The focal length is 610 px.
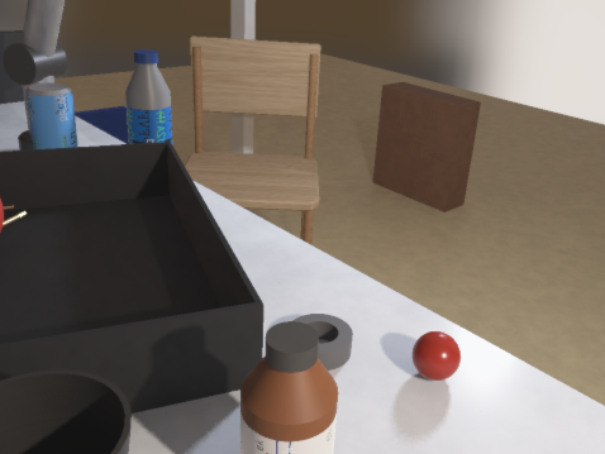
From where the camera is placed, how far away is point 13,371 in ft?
1.346

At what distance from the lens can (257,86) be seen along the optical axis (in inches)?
80.58

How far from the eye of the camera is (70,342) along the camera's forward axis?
0.416 m

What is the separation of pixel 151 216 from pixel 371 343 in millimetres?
343

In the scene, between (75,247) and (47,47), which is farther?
(47,47)

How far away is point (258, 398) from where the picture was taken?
0.342m

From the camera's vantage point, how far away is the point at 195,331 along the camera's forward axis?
1.469ft

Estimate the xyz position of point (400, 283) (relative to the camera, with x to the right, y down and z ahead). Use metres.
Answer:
(0.370, 0.215, 2.303)

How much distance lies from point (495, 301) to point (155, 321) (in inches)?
77.48

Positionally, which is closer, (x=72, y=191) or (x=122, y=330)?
(x=122, y=330)

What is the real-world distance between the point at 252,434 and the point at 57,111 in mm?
564

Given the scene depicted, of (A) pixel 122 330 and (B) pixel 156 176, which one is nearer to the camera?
(A) pixel 122 330

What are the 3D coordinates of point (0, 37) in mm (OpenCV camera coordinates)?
(-549, -346, 1140)

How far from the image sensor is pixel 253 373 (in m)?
0.355

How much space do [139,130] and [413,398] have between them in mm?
532

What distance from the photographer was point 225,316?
0.452 metres

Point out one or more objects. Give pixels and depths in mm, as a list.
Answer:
- ball (436,355): 482 mm
- bottle (287,428): 336 mm

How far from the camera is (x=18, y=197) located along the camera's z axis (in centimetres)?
75.4
